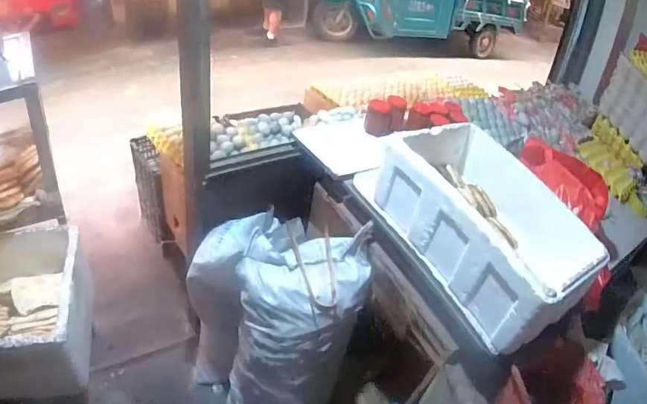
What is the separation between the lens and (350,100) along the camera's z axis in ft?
6.67

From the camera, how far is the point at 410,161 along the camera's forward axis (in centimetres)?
99.2

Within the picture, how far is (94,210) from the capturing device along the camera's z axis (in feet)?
6.27

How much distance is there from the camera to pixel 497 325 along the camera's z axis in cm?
84.2

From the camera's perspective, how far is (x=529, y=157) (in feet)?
3.73

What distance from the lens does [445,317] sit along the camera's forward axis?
0.97 metres

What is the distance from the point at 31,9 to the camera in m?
2.89

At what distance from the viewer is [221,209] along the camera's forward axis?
1277 millimetres

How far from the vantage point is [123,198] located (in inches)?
81.33

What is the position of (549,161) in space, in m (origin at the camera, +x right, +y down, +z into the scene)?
(0.614, -0.135, 1.117)
